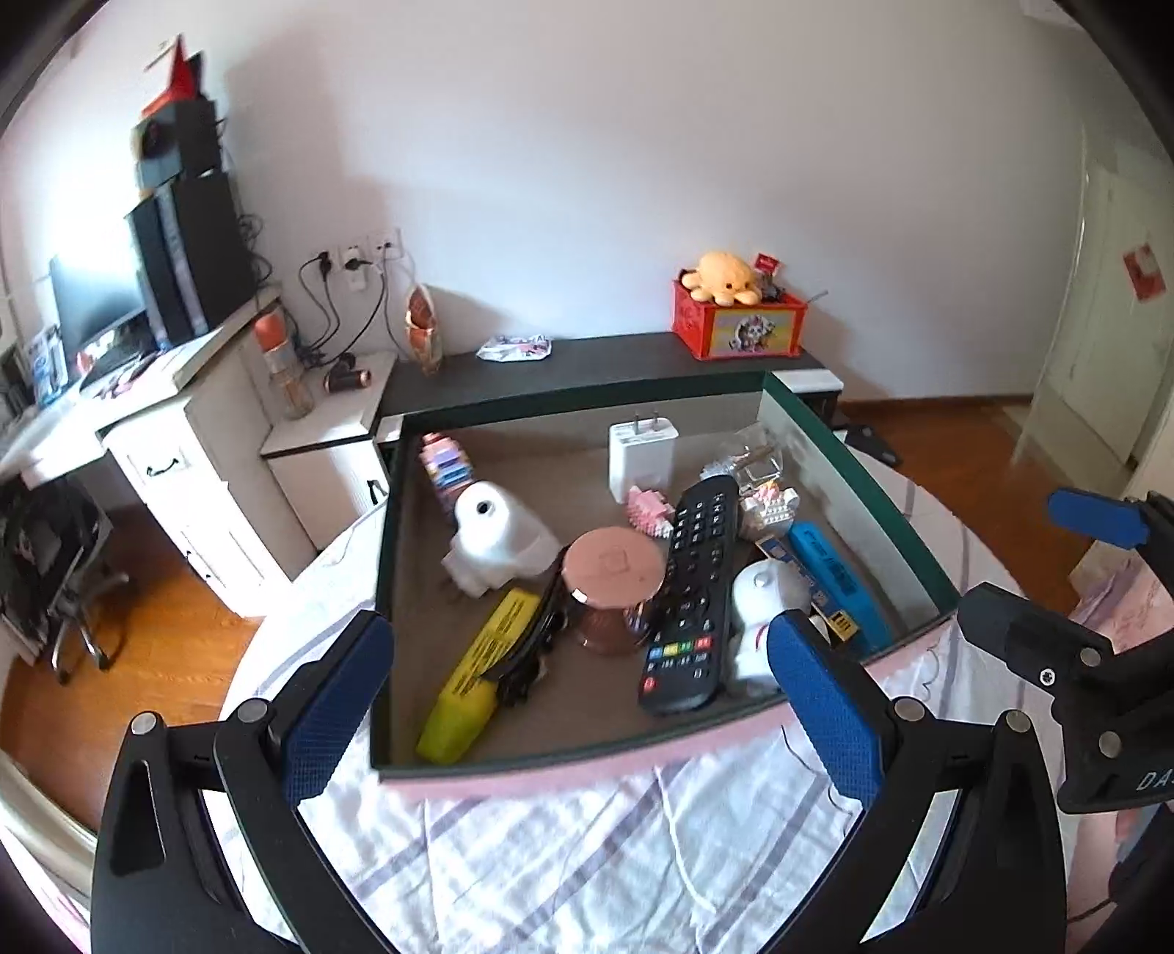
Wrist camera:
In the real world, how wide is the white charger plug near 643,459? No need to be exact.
about 4 centimeters
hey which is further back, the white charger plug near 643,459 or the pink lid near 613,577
the white charger plug
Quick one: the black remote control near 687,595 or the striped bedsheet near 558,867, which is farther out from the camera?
the black remote control
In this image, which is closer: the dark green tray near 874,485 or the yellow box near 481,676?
the yellow box
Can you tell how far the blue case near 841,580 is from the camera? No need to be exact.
about 23 centimeters
